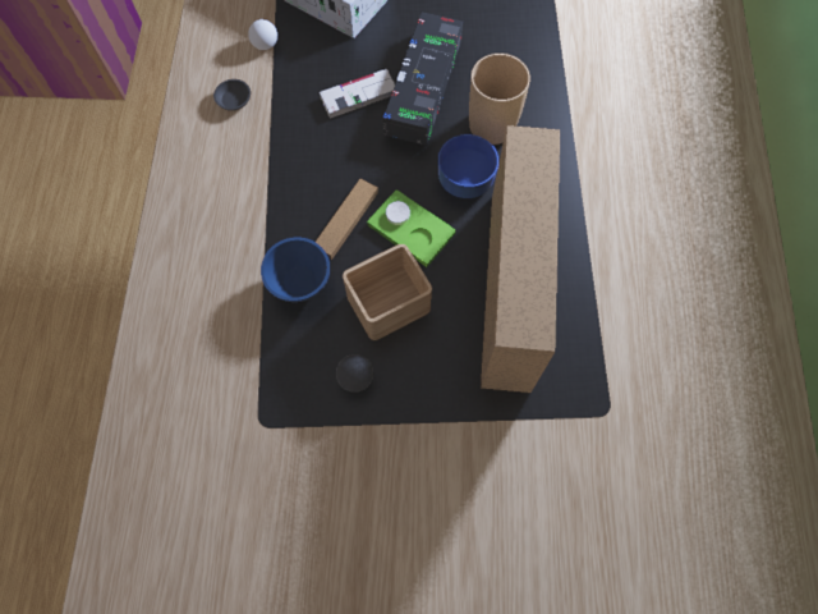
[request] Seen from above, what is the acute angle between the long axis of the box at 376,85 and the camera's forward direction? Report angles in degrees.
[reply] about 67°
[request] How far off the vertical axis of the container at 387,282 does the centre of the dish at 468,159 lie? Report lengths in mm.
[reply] about 206 millimeters
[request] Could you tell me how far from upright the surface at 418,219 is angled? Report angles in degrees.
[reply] about 90°
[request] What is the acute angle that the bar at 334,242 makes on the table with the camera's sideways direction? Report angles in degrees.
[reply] about 60°
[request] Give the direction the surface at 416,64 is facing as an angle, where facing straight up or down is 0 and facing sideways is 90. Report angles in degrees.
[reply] about 0°
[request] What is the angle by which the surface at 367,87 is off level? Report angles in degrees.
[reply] about 0°
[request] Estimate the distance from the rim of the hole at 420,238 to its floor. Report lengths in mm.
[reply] about 4 millimeters
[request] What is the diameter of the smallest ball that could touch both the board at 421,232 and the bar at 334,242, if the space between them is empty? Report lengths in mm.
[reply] about 13 millimeters
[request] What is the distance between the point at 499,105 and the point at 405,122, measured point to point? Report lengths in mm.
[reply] about 124 millimeters
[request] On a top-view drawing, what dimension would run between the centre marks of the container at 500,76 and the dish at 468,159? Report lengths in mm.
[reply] about 84 millimeters
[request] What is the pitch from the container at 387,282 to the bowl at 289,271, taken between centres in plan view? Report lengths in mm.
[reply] about 112 millimeters
